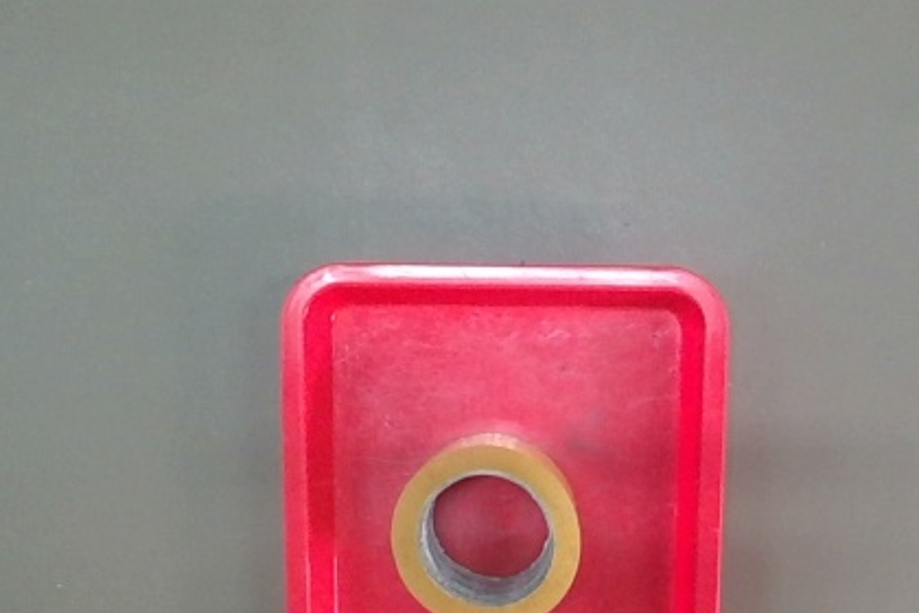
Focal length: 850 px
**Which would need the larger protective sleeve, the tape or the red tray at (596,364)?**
The red tray.

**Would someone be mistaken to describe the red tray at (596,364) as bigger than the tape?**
No.

